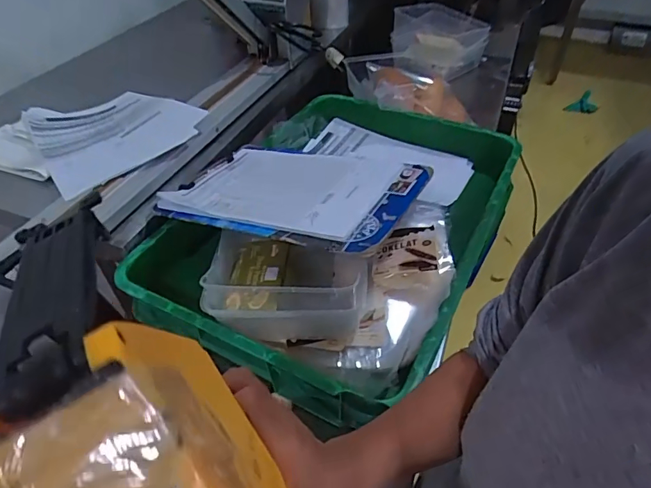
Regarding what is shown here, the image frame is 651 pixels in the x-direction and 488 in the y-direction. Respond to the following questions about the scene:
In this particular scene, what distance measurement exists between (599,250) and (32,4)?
1131mm

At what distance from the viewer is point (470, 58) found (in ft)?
3.77

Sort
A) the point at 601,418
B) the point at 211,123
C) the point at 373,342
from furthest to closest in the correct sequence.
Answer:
the point at 211,123 > the point at 373,342 > the point at 601,418

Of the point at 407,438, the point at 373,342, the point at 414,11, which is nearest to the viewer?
the point at 407,438

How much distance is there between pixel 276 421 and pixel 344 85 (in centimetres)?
95.9

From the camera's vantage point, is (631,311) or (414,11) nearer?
(631,311)

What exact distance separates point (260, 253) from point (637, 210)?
0.47m

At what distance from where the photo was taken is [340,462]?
30.0 cm

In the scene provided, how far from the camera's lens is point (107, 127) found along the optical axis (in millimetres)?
821

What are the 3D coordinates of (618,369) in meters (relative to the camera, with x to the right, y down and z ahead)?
(0.144, 0.062, 0.226)

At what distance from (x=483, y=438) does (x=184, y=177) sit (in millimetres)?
569

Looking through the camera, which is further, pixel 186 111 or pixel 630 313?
pixel 186 111

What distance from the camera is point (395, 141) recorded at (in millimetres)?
899

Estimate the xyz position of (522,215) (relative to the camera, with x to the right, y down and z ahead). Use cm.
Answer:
(85.2, -12.3, 198.2)

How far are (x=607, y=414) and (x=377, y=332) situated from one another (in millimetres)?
377

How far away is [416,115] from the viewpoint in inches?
35.25

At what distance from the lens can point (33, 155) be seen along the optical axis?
757 millimetres

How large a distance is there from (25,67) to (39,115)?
1.737 ft

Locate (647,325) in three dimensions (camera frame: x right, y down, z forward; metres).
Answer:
(0.154, 0.039, 0.219)

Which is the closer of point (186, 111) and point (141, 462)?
point (141, 462)

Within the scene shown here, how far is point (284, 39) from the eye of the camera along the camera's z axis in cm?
93.1

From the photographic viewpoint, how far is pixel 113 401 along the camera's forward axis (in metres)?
0.11

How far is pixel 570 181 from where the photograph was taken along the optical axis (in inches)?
99.68
